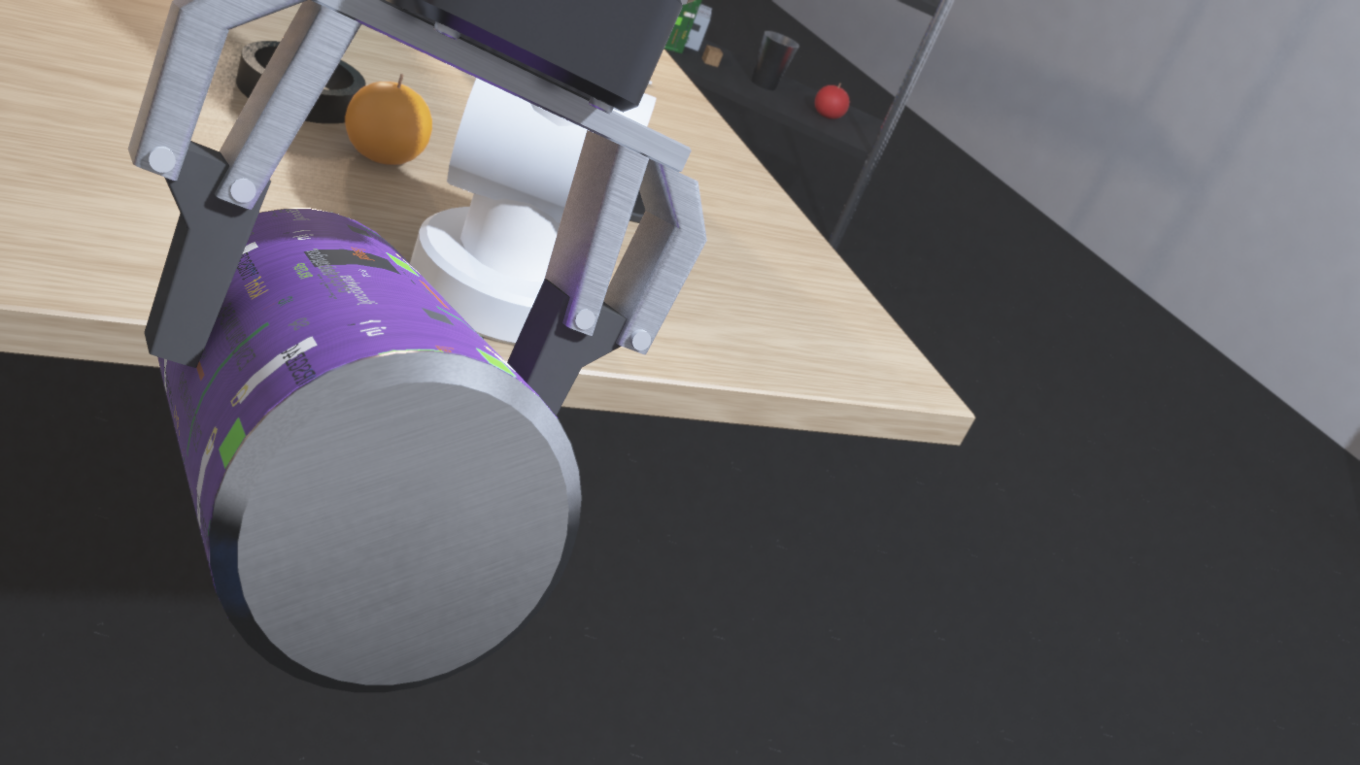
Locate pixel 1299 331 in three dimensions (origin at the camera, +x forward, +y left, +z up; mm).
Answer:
(3107, -1501, 124)

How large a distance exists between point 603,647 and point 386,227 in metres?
0.782

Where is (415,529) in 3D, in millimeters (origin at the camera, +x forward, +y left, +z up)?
(223, 46, -26)

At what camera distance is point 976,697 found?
1.704 metres

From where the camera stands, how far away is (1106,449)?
2.523m

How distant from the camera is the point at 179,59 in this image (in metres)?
0.230

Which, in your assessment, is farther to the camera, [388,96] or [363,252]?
[388,96]

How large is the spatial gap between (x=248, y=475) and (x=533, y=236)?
23.36 inches

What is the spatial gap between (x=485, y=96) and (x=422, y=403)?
56.2cm

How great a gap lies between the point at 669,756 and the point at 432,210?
74.8cm

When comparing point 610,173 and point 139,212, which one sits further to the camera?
point 139,212

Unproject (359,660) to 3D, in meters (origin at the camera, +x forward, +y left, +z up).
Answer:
(0.227, 0.057, -0.049)

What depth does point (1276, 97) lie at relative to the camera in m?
3.170

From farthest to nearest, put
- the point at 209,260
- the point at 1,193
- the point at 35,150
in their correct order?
1. the point at 35,150
2. the point at 1,193
3. the point at 209,260

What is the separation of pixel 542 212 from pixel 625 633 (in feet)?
2.881

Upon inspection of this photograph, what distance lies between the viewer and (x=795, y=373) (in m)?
0.914

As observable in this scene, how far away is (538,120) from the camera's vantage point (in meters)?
0.750

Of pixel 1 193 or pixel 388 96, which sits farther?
pixel 388 96

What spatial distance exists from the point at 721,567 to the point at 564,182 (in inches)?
41.60

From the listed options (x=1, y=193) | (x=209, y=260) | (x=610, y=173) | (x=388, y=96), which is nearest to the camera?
(x=209, y=260)

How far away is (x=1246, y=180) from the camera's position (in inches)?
127.21

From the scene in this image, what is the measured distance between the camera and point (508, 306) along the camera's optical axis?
2.580 ft

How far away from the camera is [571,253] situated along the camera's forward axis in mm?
283
